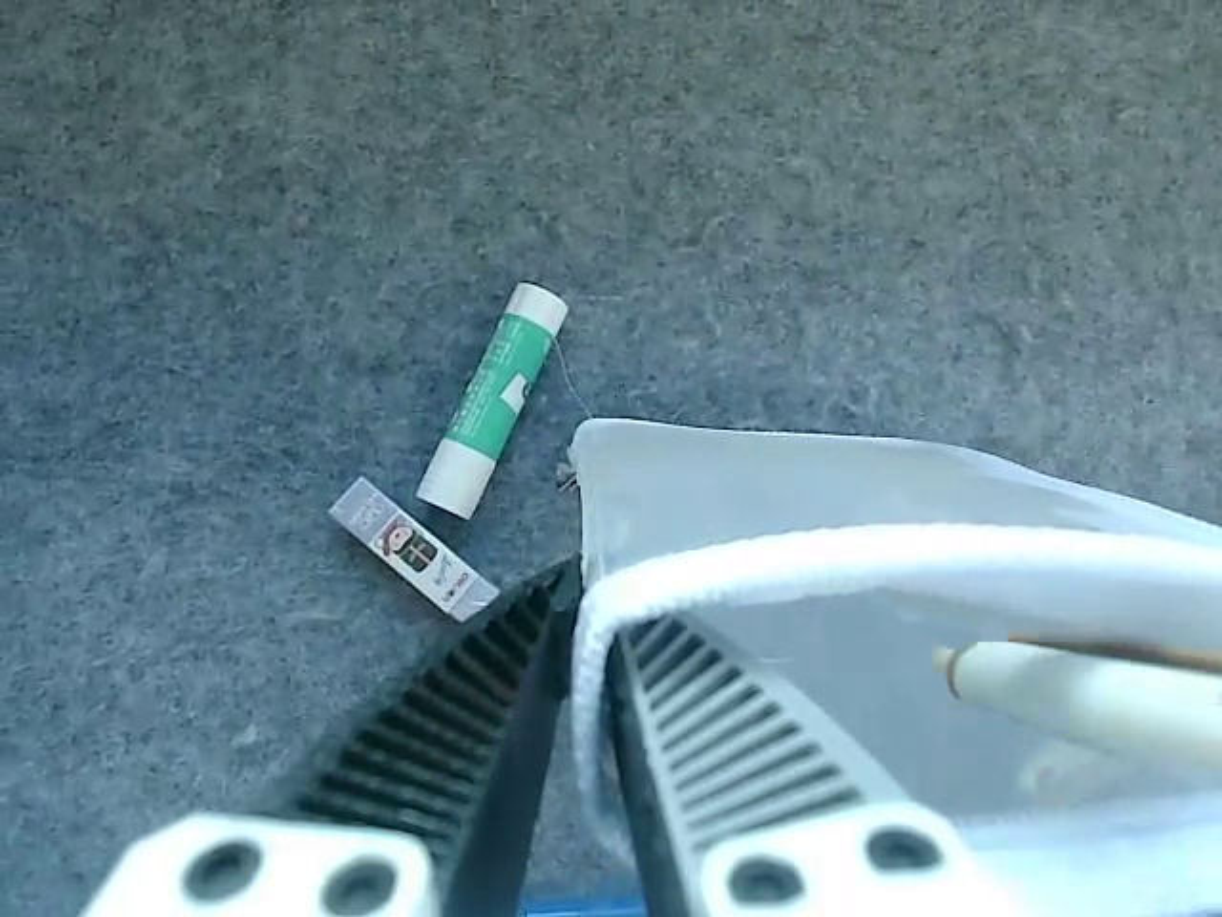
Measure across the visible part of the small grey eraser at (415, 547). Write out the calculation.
True size ≈ 1.6 cm
Endpoints: (396, 572), (429, 532)
Apparent size = √((429 − 396)² + (572 − 532)²) = 52 px
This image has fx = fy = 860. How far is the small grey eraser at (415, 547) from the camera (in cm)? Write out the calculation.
Depth = focal length × true size / apparent size = 860 × 1.6 / 52 = 26.5 cm
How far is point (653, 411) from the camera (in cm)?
29.3
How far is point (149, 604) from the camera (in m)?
0.273
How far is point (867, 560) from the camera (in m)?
0.109
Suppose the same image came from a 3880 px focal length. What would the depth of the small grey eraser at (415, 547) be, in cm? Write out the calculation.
Depth = focal length × true size / apparent size = 3880 × 1.6 / 52 = 119.4 cm
